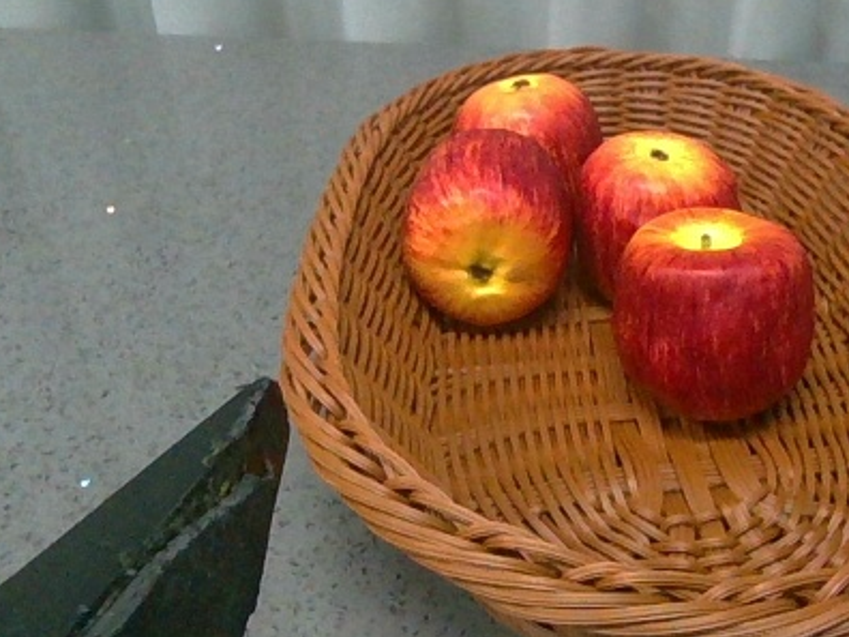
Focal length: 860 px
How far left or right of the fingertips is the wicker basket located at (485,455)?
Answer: left 3 cm
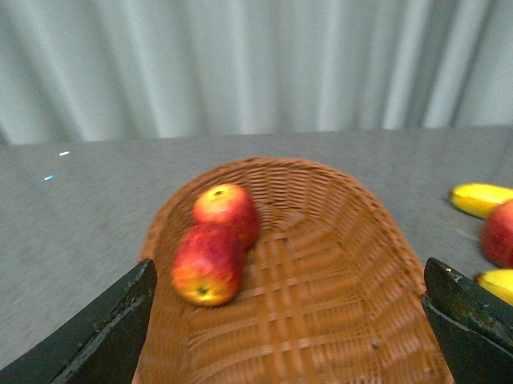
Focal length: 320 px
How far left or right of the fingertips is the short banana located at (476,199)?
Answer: right 23 cm
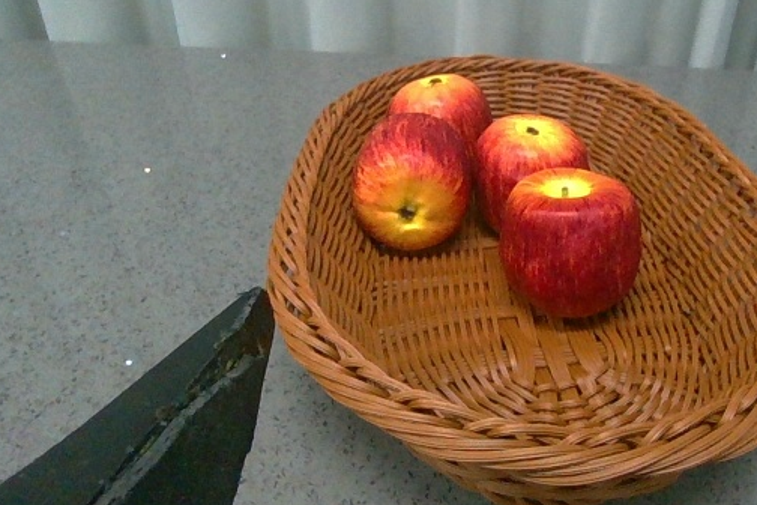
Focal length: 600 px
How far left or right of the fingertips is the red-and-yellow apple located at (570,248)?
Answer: right 4 cm
